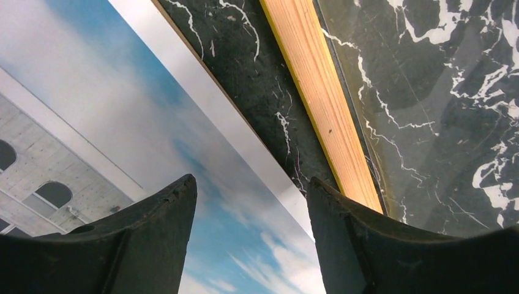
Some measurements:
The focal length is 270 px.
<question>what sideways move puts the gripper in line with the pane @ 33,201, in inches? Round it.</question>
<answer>left 5 inches</answer>
